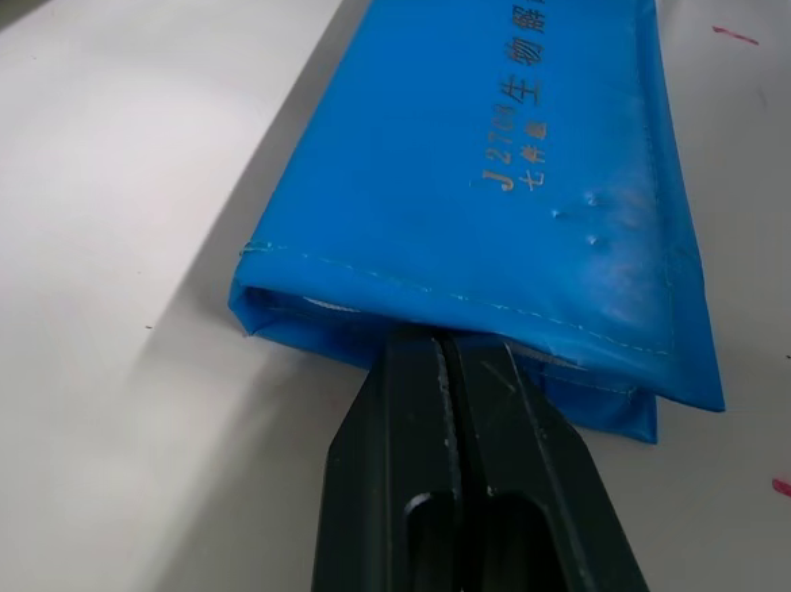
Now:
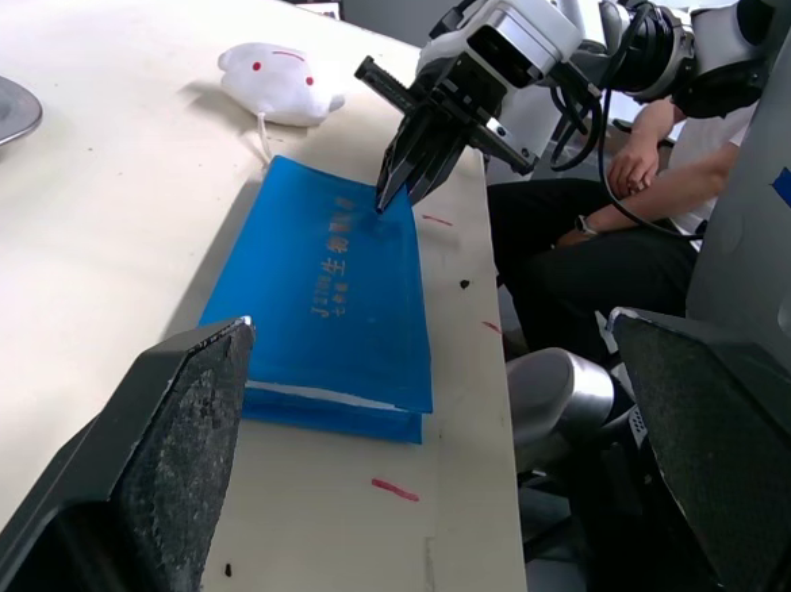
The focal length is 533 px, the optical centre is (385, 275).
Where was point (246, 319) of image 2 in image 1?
on the gripper
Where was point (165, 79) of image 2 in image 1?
out of view
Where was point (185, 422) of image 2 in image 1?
on the gripper
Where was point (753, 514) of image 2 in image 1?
on the gripper
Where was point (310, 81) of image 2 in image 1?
out of view
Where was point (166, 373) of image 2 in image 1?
on the gripper
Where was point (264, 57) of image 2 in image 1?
out of view
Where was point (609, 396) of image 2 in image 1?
out of view
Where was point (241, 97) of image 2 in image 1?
out of view
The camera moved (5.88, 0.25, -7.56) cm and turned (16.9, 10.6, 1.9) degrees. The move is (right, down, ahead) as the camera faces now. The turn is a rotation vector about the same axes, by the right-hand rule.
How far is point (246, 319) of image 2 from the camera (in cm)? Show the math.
In image 1: it moves with the camera, so can't triangulate
Depth ≈ 9.8 cm
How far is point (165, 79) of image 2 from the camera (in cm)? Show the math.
In image 1: out of view, so can't triangulate
Depth ≈ 38.8 cm
